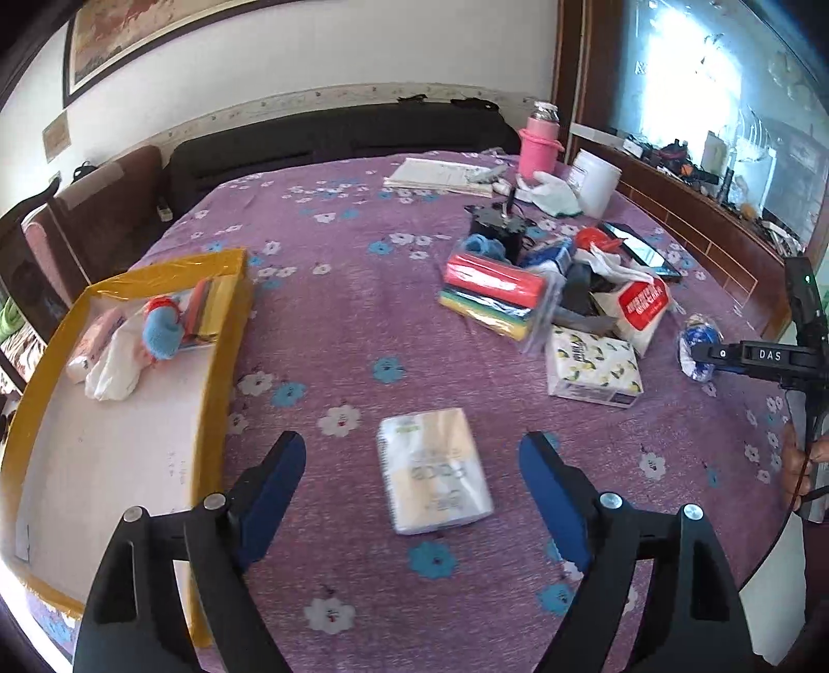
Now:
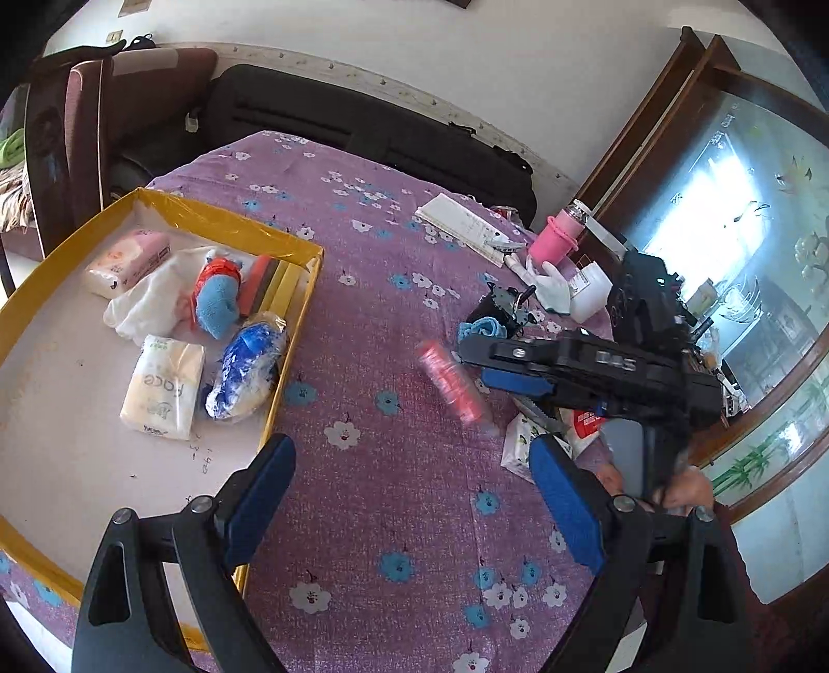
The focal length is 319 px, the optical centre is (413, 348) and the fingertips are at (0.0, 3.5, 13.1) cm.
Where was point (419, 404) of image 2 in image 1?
[426, 358]
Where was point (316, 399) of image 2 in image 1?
[305, 393]
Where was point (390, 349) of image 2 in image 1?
[380, 314]
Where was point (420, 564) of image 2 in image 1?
[465, 550]
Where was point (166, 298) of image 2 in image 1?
[122, 352]
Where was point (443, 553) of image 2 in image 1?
[495, 527]
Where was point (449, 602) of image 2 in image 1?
[517, 590]
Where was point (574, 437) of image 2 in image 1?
[631, 331]
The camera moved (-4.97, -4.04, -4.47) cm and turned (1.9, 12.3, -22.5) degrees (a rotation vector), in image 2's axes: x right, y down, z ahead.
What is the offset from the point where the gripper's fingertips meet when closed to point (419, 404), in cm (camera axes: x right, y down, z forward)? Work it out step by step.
In image 1: (426, 358)
Lens distortion: small
Corrected for the turn = (426, 358) rotated by (-1.9, -12.3, 22.5) degrees = (352, 359)
Disparity in x = 352 - 419 = -67 px
Pixels from centre = 352 - 413 = -61 px
Depth = (focal length * move right - pixels from centre * move ahead) / disparity = (319 * (-4.97) - (-61) * (-4.47)) / (-67) = (-1585.43 - 272.67) / (-67) = -1858.1 / (-67) = 27.7 cm
Right of the camera = (x - centre x) * depth / focal length = (419 - 413) * 27.7 / 319 = 0.5 cm
Down from the camera = (y - centre y) * depth / focal length = (404 - 348) * 27.7 / 319 = 4.9 cm
From the fingertips = (right, down, depth) - fingertips = (0.5, 4.9, 27.7) - (0.0, 3.5, 13.1) = (0.5, 1.4, 14.6) cm
Between the fingers? no
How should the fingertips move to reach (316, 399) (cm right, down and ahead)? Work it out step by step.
In image 1: (305, 393)
Lens distortion: small
Corrected for the turn = (305, 393) rotated by (-1.9, -12.3, 22.5) degrees = (210, 345)
Disparity in x = 210 - 316 = -106 px
Pixels from centre = 210 - 413 = -203 px
Depth = (focal length * move right - pixels from centre * move ahead) / disparity = (319 * (-4.97) - (-203) * (-4.47)) / (-106) = (-1585.43 - 907.41) / (-106) = -2492.84 / (-106) = 23.5 cm
Right of the camera ~ -7.4 cm
Down from the camera ~ 3.9 cm
From the fingertips = (right, down, depth) - fingertips = (-7.4, 3.9, 23.5) - (0.0, 3.5, 13.1) = (-7.4, 0.4, 10.4) cm
Between the fingers? no
